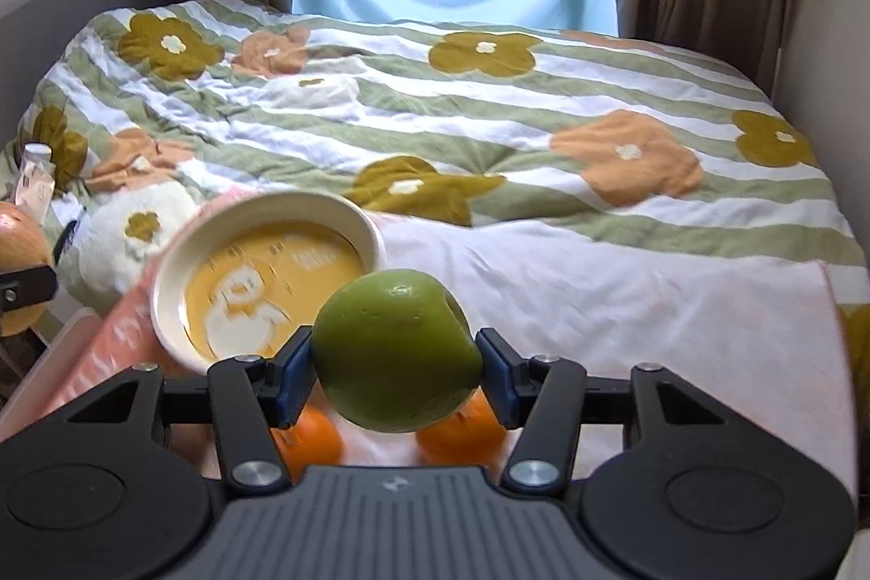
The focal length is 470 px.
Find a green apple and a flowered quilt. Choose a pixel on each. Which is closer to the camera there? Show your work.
Green apple: pixel (396, 354), depth ≈ 11.4 cm
Flowered quilt: pixel (645, 145), depth ≈ 76.5 cm
Depths: 11.4 < 76.5
Closer to the camera: green apple
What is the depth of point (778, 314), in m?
0.299
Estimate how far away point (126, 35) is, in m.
1.076
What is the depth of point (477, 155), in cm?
81.9
